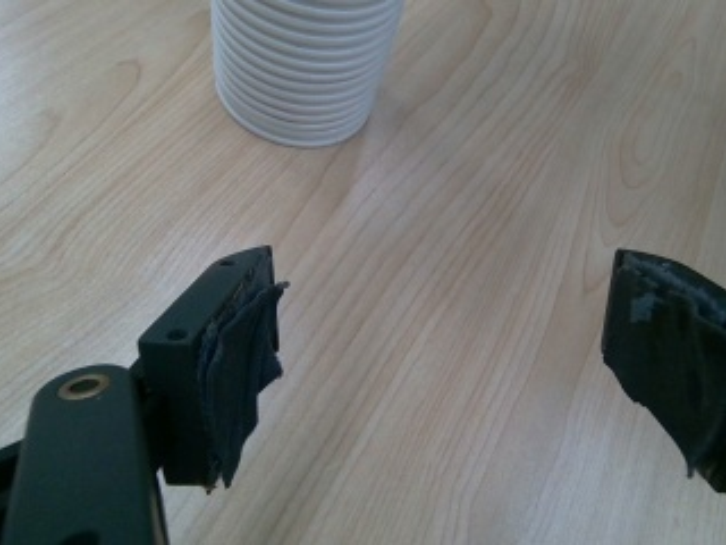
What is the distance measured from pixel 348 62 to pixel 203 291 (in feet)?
0.437

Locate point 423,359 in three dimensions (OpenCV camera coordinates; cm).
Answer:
(2.3, 3.3, 18.4)

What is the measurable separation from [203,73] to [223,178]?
0.192 ft

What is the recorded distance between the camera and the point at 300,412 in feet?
0.550

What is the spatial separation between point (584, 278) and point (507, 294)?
4.1cm

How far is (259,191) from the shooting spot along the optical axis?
204 mm

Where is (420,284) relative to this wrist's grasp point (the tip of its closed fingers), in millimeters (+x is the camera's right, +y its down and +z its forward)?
(7, 3, 88)

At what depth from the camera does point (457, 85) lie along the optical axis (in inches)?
10.15

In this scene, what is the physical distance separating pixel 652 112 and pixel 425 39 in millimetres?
143

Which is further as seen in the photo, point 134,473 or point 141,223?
point 141,223

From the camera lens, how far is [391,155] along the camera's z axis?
8.93 inches

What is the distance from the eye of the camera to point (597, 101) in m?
0.277

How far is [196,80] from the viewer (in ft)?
0.735

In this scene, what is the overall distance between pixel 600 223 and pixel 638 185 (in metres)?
0.042

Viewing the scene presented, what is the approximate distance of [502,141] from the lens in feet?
0.805

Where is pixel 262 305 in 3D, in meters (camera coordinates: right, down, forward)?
(-0.018, 0.006, 0.091)

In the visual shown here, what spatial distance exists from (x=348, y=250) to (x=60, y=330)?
4.03 inches

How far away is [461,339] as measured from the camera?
0.628ft

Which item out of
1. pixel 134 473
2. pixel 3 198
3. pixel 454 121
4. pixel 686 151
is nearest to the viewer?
pixel 134 473

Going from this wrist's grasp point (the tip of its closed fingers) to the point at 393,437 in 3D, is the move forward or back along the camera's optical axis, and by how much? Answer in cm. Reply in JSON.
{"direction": "forward", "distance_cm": 5.9}

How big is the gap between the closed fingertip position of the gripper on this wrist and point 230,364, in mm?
51

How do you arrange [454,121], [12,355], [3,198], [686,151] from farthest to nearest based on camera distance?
[686,151] → [454,121] → [3,198] → [12,355]

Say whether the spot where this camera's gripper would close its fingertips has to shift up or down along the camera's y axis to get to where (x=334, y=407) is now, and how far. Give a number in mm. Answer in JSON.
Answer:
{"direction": "down", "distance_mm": 44}

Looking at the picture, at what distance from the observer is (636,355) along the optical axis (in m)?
0.092

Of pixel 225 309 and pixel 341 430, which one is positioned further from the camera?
pixel 341 430

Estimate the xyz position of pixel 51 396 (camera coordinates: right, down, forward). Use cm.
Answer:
(-4.0, 1.6, 6.5)

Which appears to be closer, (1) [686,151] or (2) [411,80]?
(2) [411,80]
